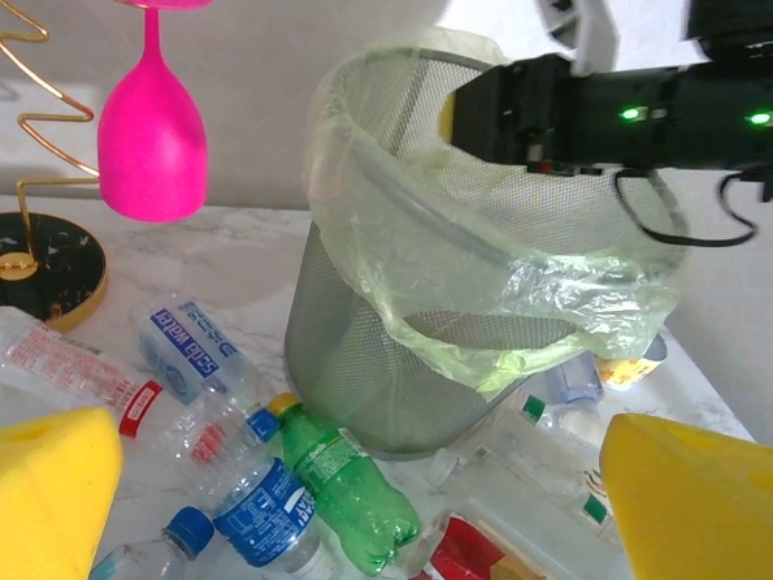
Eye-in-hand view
Prompt: How far does the TCP still need to travel forward to reach the level of the green bottle seen at (373,518)?
Response: 6.8 in

Prompt: Say whether the arm needs to shift left or right to align with the blue cap seen at (191,528).
Response: Left

Prompt: Vertically, in the tool's frame, how far is it from the tool tip's line to the blue cap seen at (191,528)?
Response: Down by 9.8 in

Prompt: Along the approach direction, how far is the blue cap seen at (191,528) past the fingertips?
Response: 5.8 in

Prompt: Estimate the left/right move needed to align the gripper with the green bottle seen at (373,518).
Response: Right by 0.4 in

